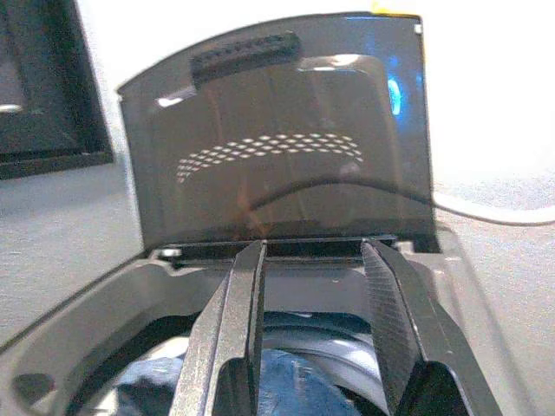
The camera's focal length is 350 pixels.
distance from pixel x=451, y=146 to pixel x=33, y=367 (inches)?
23.8 in
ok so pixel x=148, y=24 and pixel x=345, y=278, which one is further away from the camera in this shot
Pixel x=148, y=24
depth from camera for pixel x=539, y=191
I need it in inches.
20.1 in
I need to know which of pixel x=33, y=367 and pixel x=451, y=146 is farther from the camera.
Pixel x=451, y=146
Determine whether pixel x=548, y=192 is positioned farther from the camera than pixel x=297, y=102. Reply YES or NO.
YES
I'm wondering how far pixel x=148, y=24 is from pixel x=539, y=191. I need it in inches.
28.2 in
